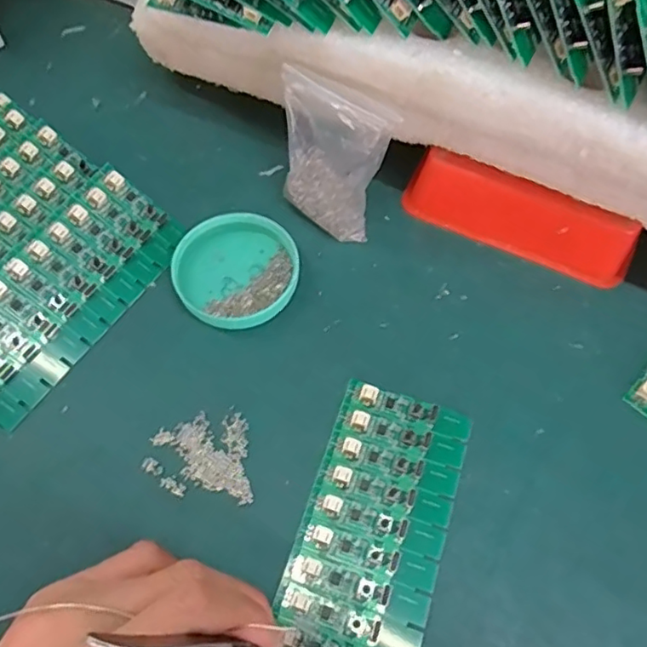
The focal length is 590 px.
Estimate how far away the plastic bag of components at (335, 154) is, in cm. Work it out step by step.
Edge pixels: (342, 84), (342, 241)
True size ≈ 8.4 cm
Size in pixels = 241 - 84 = 157 px
Distance from the camera = focal length × true size / size in pixels = 590 × 8.4 / 157 = 31.6 cm
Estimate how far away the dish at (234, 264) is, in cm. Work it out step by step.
Edge pixels: (169, 271), (299, 271)
True size ≈ 7.1 cm
Size in pixels = 299 - 169 = 130 px
Distance from the camera = focal length × true size / size in pixels = 590 × 7.1 / 130 = 32.2 cm
